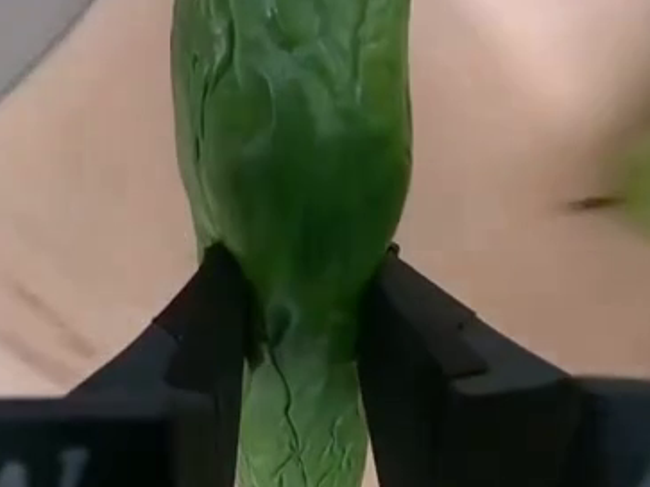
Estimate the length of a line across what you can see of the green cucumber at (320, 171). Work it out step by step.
Real size: about 3.7 cm
Edges: (180, 168), (409, 173)
Size in pixels = sqrt((409 - 180)^2 + (173 - 168)^2) = 229 px
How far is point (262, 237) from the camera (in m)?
0.085
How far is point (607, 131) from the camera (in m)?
0.160
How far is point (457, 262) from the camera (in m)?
0.170
